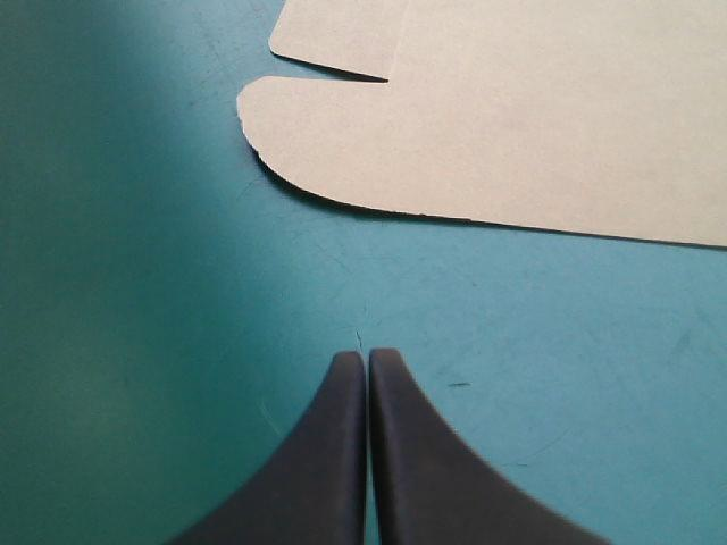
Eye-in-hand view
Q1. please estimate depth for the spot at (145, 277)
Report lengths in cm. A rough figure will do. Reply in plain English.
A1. I'd estimate 30 cm.

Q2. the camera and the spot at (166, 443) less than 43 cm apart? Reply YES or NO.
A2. YES.

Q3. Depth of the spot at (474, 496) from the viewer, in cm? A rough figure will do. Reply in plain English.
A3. That's 7 cm.

